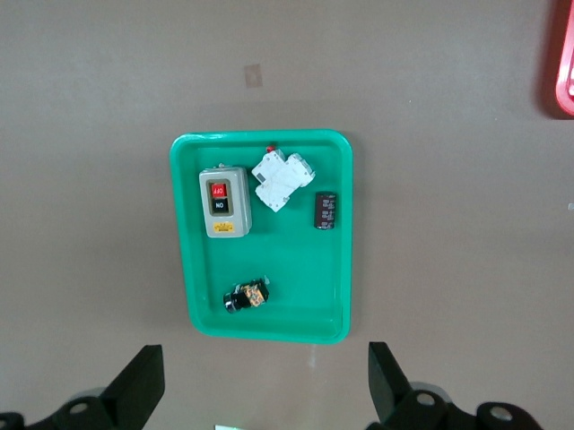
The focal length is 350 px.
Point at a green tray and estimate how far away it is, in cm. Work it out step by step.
Pixel: (303, 260)
Opposite edges: (261, 131), (261, 339)
Size in the image = 339 - 131 = 208 px
Actual size ≈ 33.0 cm
Distance = focal length * actual size / size in the image = 350 * 33.0 / 208 = 55.5 cm
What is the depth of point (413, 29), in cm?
43.2
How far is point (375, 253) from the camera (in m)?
0.524
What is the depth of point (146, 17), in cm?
48.1
